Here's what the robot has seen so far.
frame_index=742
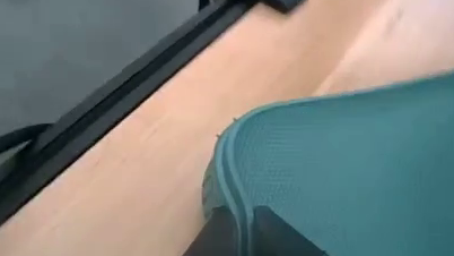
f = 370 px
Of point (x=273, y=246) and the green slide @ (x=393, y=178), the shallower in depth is point (x=273, y=246).
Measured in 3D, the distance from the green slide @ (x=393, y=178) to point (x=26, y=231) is 12.8 centimetres.
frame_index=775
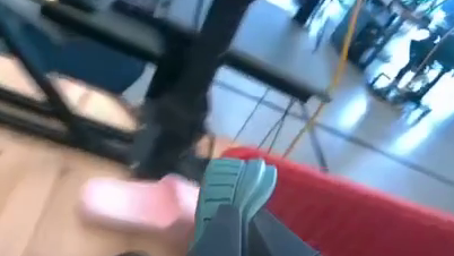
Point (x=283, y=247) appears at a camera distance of 7.7 centimetres.
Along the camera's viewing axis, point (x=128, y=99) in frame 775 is 73.0 centimetres out.
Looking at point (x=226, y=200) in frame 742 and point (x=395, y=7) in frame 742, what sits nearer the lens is point (x=226, y=200) in frame 742.
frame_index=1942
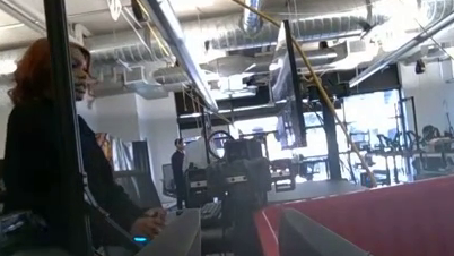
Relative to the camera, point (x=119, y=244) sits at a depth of 76.7 centimetres.
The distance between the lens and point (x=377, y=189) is 59.9 centimetres.
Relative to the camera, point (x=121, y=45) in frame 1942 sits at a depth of 439.2 centimetres.
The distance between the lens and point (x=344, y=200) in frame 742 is 12.9 centimetres.
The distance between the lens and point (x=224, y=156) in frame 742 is 11.7 centimetres.
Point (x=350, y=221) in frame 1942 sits 59.5 centimetres from the camera.
